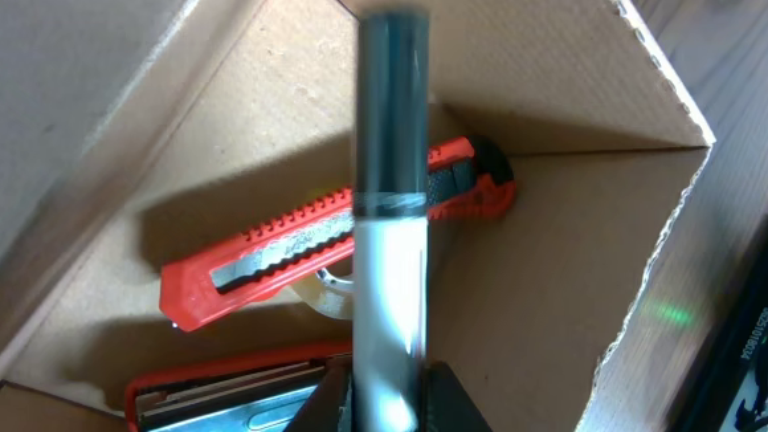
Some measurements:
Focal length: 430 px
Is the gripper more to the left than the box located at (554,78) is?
yep
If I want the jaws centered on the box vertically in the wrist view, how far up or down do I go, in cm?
up by 5.7 centimetres
